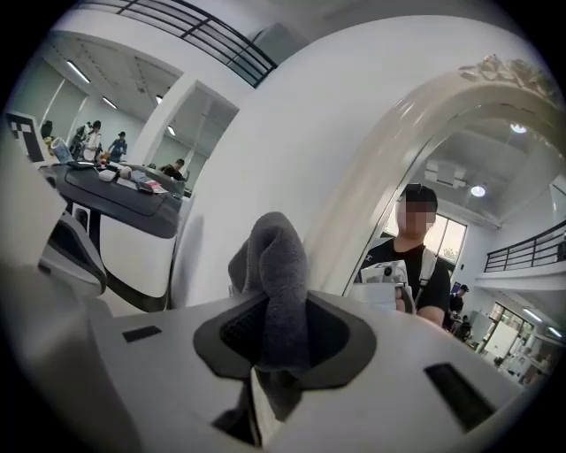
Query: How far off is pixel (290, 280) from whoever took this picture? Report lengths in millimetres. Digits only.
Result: 88
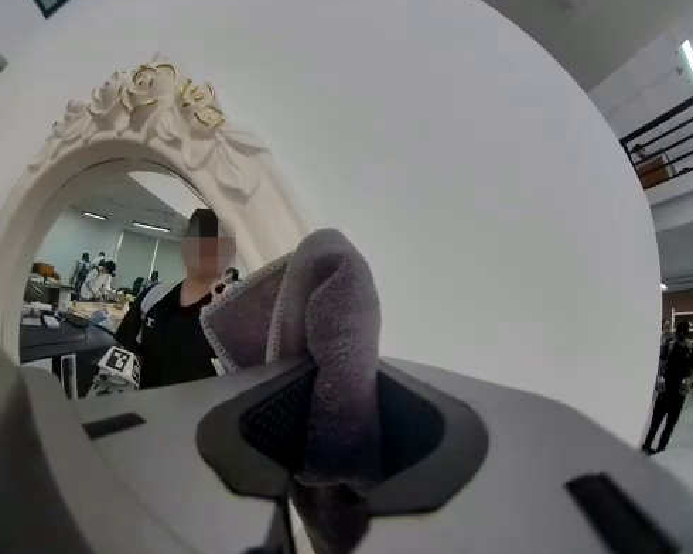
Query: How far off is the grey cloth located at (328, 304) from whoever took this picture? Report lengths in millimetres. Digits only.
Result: 93
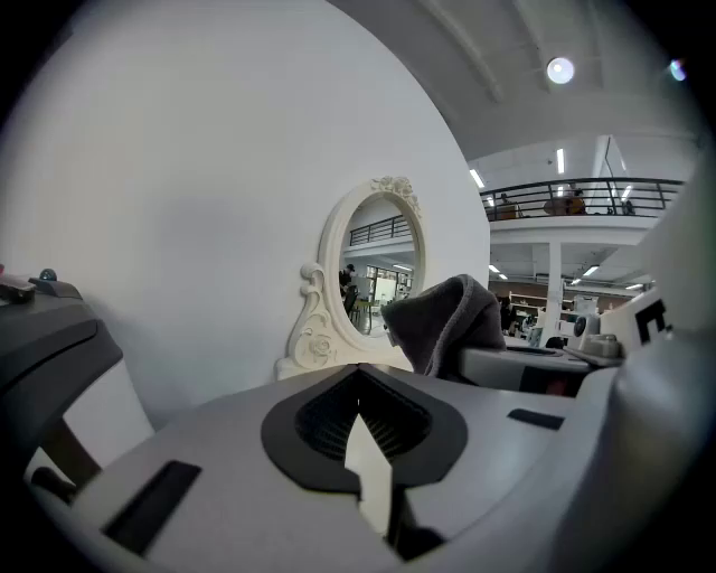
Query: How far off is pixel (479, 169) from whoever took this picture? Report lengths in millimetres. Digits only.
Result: 3540
